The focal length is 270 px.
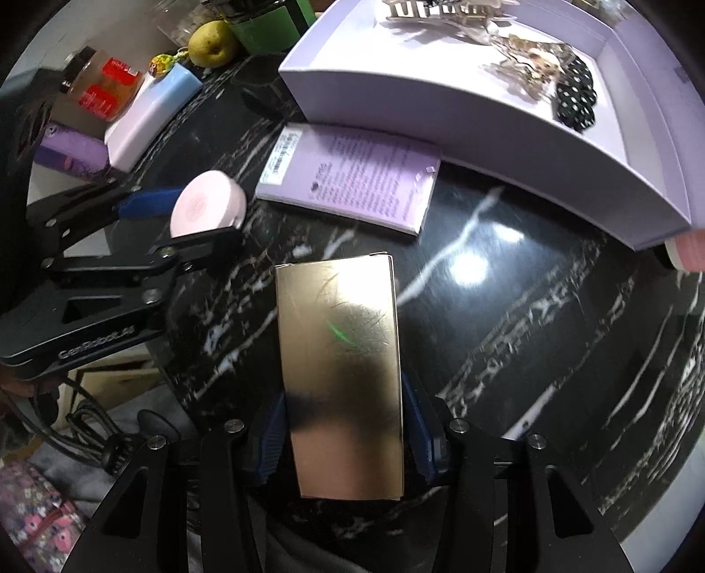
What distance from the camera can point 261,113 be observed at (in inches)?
6.21

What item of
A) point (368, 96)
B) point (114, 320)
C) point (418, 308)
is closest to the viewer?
point (114, 320)

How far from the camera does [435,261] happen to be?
12.9cm

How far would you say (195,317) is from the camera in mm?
159

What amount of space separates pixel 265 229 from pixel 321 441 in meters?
0.12

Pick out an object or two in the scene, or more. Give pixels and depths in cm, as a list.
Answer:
- flat gold box (342, 375): 9.6 cm

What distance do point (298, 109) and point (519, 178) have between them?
0.478ft

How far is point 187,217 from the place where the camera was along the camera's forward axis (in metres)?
0.14

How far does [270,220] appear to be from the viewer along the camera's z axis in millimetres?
150

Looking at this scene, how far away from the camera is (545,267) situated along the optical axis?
0.12 meters

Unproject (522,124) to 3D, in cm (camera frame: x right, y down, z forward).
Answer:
(6.9, -7.0, 7.5)

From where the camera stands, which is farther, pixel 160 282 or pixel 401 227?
pixel 401 227

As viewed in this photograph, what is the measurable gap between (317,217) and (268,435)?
111 millimetres

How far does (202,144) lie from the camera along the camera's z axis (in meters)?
0.17

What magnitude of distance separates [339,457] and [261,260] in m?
0.11

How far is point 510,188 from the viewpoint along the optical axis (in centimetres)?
12.1

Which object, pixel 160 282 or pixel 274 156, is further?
pixel 274 156

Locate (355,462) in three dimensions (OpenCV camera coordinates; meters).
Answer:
(0.003, 0.062, 0.092)
